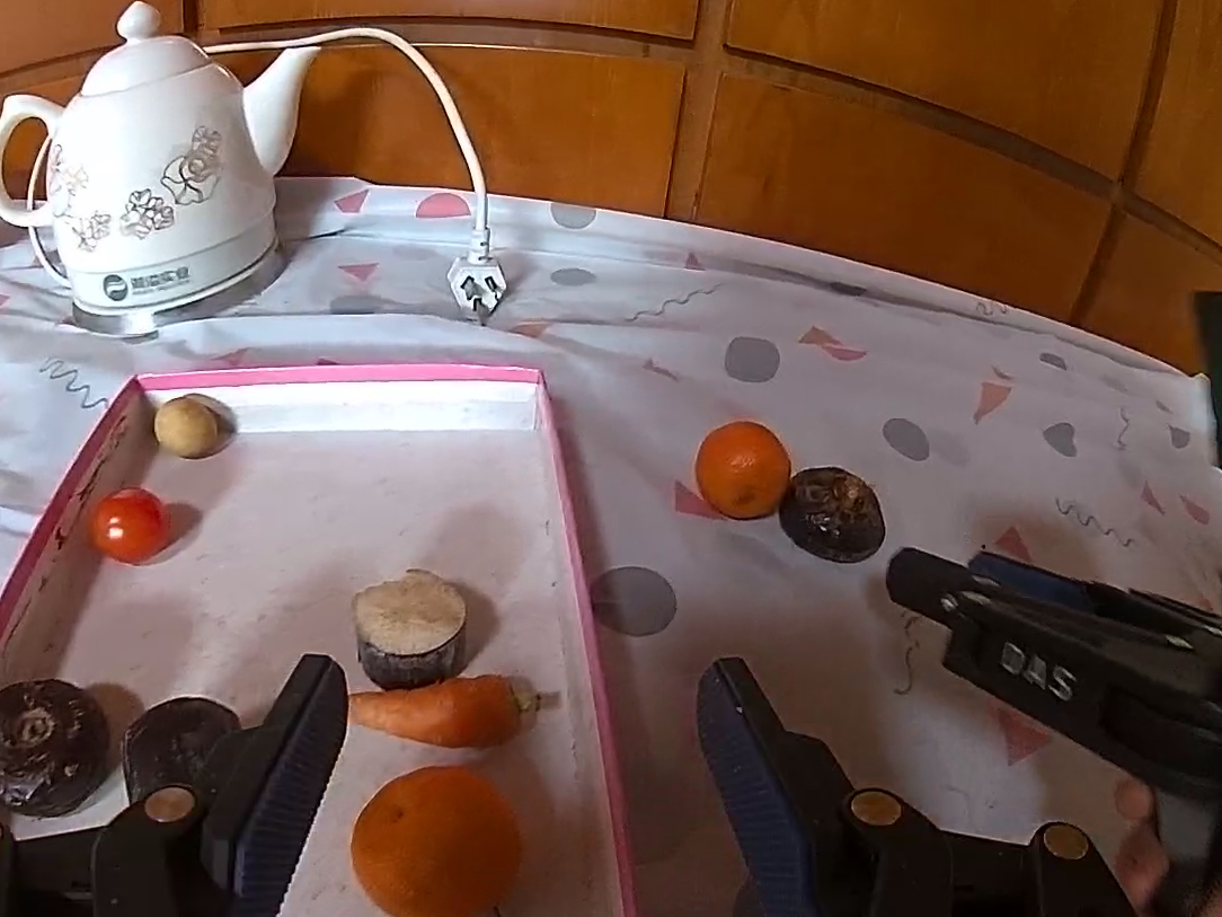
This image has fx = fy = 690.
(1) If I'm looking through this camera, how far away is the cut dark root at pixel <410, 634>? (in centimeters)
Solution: Approx. 18.8 centimeters
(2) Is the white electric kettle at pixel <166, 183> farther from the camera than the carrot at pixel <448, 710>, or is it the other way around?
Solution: The white electric kettle
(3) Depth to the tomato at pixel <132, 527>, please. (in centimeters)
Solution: Approx. 21.8 centimeters
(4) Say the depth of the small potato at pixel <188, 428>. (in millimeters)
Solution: Approx. 265 millimeters
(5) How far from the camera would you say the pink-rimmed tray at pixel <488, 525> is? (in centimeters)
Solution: Approx. 25.5 centimeters
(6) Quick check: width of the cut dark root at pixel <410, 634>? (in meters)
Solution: Approx. 0.032 meters
